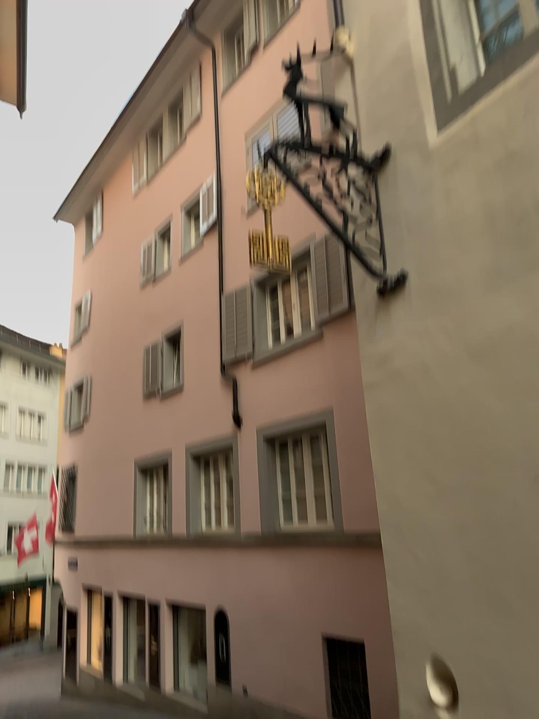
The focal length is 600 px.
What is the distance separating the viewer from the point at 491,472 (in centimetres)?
302

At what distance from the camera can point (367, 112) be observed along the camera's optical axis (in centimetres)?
414

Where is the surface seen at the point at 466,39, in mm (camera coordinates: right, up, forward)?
(1181, 1922, 3629)

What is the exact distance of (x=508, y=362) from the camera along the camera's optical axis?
2.97 meters

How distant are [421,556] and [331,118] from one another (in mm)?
2793

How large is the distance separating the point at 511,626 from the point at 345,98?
348 centimetres

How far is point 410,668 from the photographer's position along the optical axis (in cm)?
346

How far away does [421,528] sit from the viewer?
3.45m

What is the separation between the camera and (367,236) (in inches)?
160

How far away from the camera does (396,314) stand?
379cm

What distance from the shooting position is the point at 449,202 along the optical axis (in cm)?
338

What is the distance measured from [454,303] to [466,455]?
83 centimetres

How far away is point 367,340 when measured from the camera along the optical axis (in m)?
4.03

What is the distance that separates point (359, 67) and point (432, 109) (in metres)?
0.97

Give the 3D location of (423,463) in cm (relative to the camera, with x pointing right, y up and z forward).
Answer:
(88, -61, 346)

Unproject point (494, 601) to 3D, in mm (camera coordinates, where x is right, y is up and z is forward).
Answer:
(1096, -1194, 2945)
